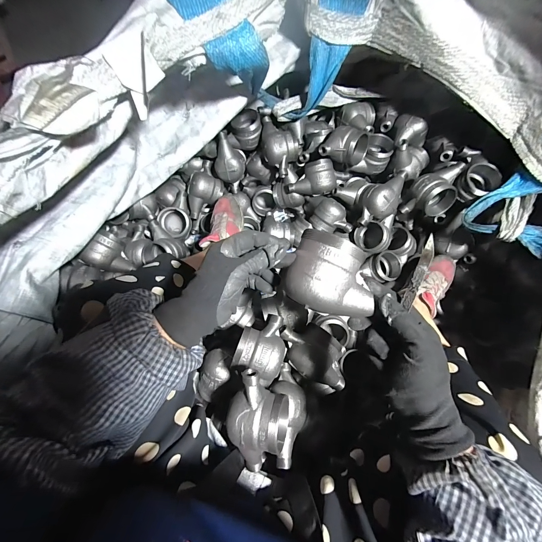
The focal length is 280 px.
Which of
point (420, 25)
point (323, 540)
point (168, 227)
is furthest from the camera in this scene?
point (168, 227)

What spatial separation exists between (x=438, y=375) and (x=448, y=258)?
484 mm

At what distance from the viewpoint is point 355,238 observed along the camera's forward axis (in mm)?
735

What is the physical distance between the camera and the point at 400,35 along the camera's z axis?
55.2 centimetres

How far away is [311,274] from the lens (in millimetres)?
289

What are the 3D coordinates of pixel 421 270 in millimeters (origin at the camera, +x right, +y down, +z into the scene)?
(164, 0, 300)

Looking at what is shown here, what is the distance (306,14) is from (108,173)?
20.69 inches

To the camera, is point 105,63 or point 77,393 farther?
point 105,63

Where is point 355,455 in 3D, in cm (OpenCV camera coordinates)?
(11.9, 25.9, 38.7)

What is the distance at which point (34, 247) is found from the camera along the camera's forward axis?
48.3 centimetres

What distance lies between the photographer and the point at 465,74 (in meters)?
0.544

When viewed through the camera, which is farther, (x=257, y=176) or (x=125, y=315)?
(x=257, y=176)

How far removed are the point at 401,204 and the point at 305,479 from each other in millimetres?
627

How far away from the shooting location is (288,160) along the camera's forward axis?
713 mm

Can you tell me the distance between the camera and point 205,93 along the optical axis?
64.5cm

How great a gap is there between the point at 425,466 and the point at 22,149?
59.7 cm

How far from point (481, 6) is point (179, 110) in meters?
0.635

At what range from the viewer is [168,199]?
30.66 inches

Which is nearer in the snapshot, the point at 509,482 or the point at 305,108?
the point at 509,482

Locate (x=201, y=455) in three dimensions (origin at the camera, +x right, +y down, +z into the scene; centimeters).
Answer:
(-10.1, 26.8, 40.0)

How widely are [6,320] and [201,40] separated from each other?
52.2 centimetres

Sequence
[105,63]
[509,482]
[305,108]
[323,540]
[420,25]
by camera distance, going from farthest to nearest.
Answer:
[305,108] → [420,25] → [105,63] → [323,540] → [509,482]

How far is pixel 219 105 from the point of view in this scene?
0.649m
